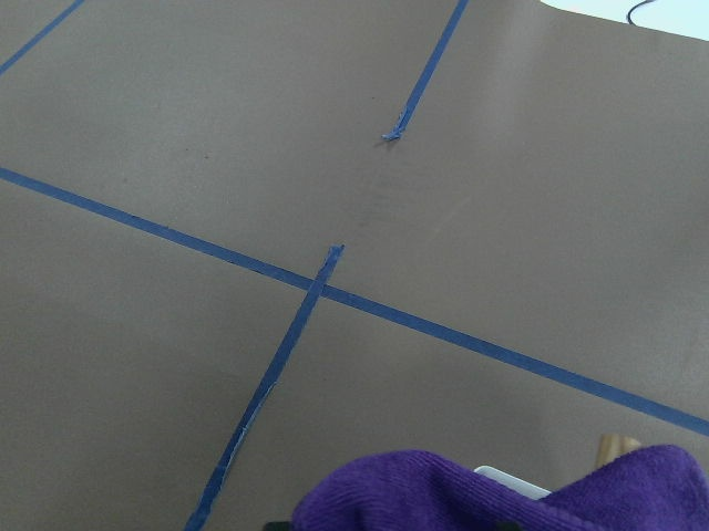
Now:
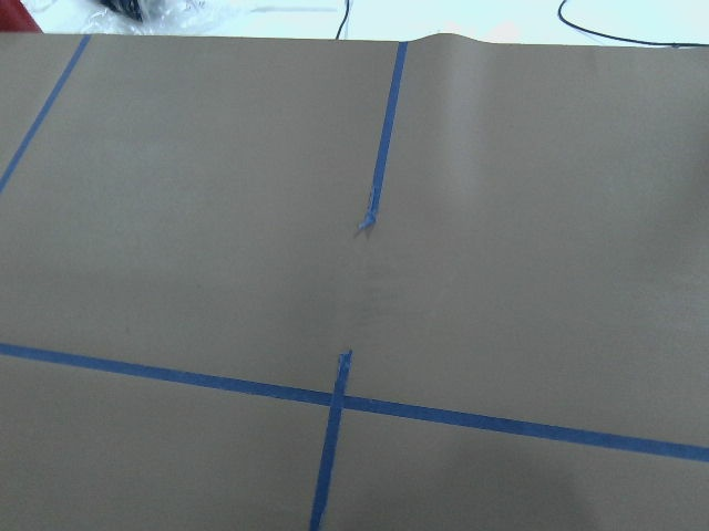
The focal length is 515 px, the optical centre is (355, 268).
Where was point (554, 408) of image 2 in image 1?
[539, 343]
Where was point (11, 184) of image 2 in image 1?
[54, 34]
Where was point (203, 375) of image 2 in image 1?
[188, 236]
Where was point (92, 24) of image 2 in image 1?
out of view
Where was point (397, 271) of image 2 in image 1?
[409, 185]
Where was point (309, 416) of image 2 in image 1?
[284, 295]
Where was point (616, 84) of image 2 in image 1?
[674, 68]
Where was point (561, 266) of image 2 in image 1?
[578, 215]
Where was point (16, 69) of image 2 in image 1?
out of view
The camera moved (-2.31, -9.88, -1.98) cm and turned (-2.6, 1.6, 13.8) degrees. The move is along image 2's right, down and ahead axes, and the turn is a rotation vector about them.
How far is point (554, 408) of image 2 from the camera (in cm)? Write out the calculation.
In image 1: (539, 343)
Lens distortion: small
Corrected for the turn = (539, 343) rotated by (2.6, -1.6, -13.8) degrees = (532, 275)
Shift in y = 275 - 408 = -133 px
Pixels from centre = 275 - 268 = 7 px
Depth = (focal length * move down - pixels from centre * move ahead) / shift = (515 * (-9.88) - 7 * (-1.98)) / (-133) = (-5088.2 - (-13.86)) / (-133) = -5074.34 / (-133) = 38.2 cm
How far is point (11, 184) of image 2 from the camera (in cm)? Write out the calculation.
In image 1: (54, 34)
Lens distortion: small
Corrected for the turn = (54, 34) rotated by (2.6, -1.6, -13.8) degrees = (-24, 85)
Shift in y = 85 - 184 = -99 px
Pixels from centre = 85 - 268 = -183 px
Depth = (focal length * move down - pixels from centre * move ahead) / shift = (515 * (-9.88) - (-183) * (-1.98)) / (-99) = (-5088.2 - 362.34) / (-99) = -5450.54 / (-99) = 55.1 cm
